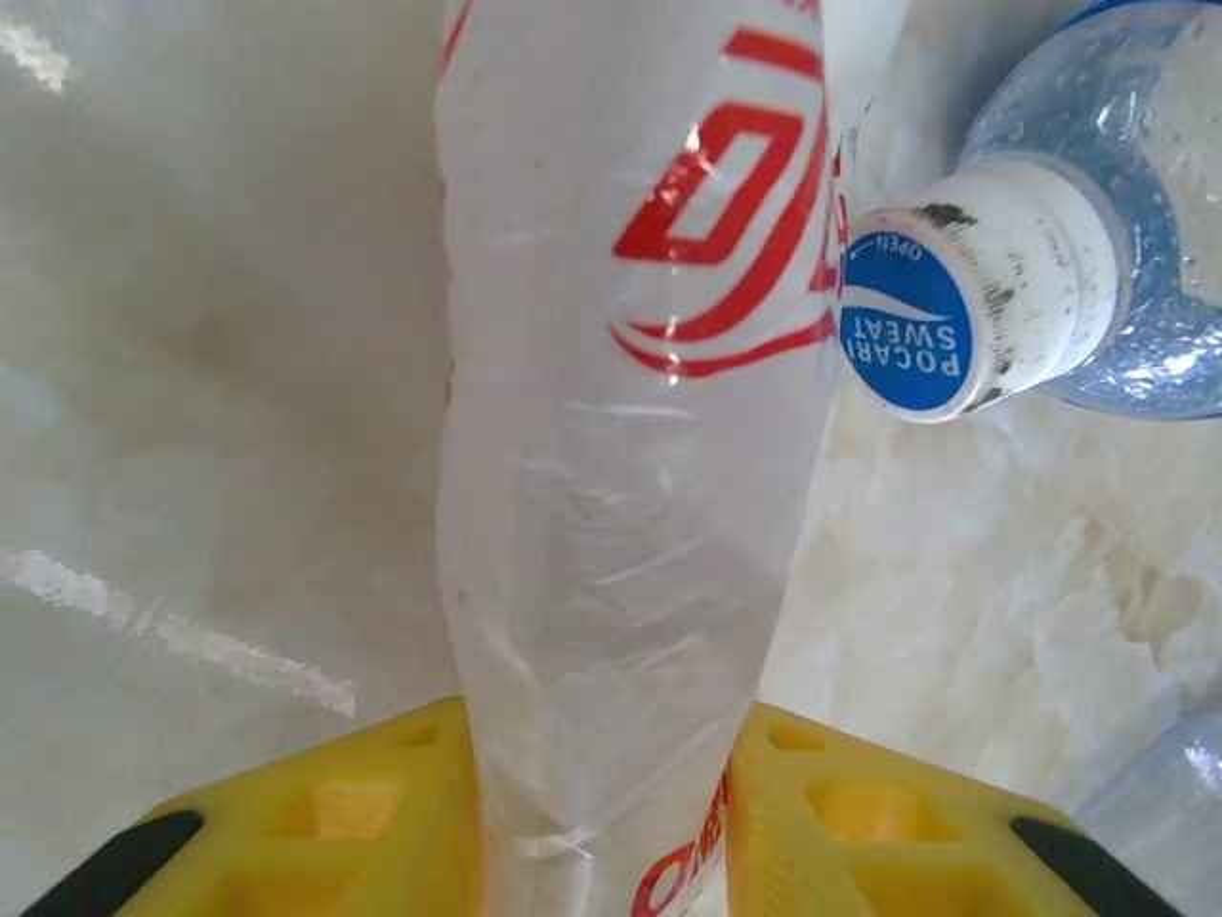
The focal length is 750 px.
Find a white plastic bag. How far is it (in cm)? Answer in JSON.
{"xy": [642, 239], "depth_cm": 5.7}
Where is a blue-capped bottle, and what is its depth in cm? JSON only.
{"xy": [1058, 268], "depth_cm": 8.9}
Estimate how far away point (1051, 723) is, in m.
0.211
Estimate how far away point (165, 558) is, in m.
0.103
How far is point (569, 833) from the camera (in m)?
0.073
